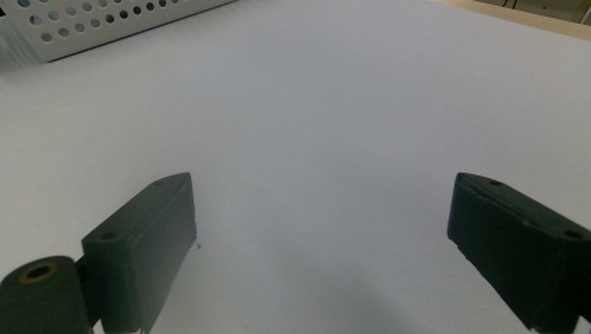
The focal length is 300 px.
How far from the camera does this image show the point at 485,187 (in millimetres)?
85

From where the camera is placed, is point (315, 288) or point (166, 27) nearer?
point (315, 288)

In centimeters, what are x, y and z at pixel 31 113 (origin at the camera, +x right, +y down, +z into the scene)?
(-21.4, -4.3, 24.4)

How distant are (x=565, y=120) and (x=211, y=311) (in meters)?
0.262

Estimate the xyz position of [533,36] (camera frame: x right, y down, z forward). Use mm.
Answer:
(236, -129, 298)

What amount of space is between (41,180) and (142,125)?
0.072 m

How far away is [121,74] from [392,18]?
0.946 ft

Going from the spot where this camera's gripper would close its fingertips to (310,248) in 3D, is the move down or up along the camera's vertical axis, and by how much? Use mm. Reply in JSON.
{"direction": "down", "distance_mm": 36}

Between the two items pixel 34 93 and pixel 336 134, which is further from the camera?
pixel 34 93

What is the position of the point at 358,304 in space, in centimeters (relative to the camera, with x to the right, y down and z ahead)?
(2.9, 6.2, 13.7)

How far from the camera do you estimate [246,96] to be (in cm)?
24.7

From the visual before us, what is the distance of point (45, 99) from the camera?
25.7 centimetres

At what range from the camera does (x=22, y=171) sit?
20.0cm

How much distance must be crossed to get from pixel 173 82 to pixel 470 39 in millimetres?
288

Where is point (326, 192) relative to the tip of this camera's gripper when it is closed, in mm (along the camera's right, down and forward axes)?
(10, 9, 67)

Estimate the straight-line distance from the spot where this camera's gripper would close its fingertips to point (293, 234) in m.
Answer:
0.058

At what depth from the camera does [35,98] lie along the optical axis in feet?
0.851

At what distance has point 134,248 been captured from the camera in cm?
6.3

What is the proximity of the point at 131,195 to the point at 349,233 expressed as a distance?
13.1 cm

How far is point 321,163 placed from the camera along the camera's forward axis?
0.195 meters

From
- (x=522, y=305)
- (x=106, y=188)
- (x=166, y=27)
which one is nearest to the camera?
(x=522, y=305)

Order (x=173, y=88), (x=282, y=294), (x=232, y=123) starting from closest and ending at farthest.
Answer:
(x=282, y=294), (x=232, y=123), (x=173, y=88)

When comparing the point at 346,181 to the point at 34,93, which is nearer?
the point at 346,181

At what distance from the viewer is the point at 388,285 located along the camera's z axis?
0.141 m

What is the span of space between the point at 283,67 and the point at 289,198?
0.483ft

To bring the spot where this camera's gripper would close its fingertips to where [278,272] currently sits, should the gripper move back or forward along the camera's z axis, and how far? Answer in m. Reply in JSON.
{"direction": "forward", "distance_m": 0.036}

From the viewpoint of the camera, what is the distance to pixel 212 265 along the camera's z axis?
0.152m
